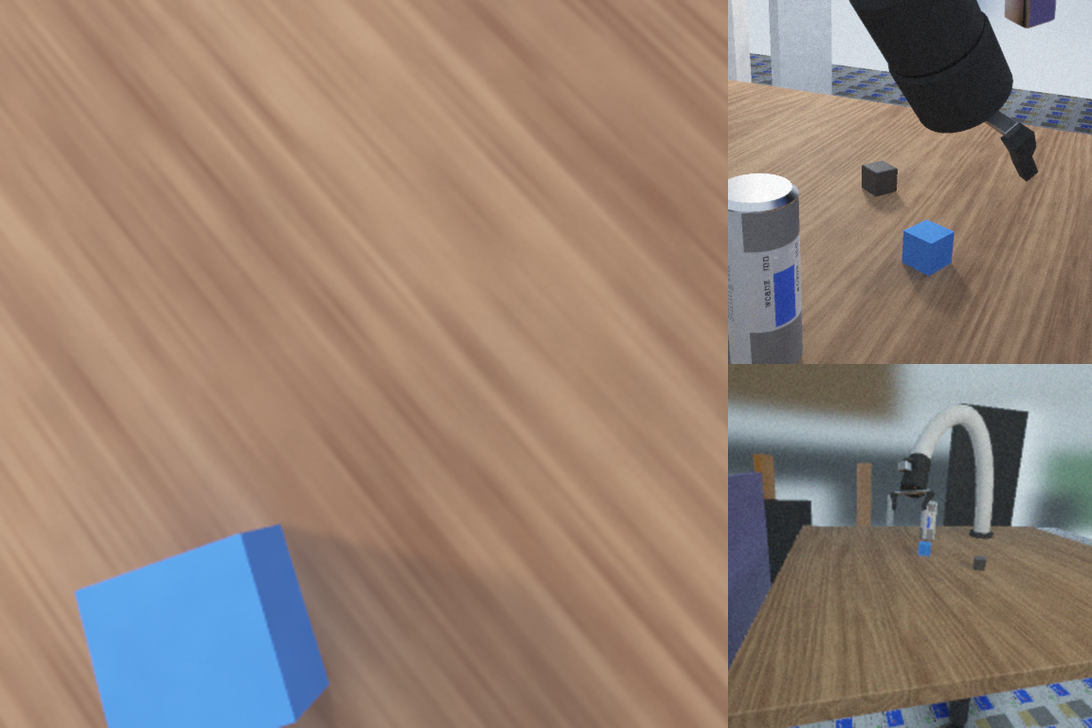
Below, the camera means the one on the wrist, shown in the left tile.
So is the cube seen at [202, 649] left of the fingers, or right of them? left
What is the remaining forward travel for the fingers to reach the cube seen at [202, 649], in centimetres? 7.0 cm
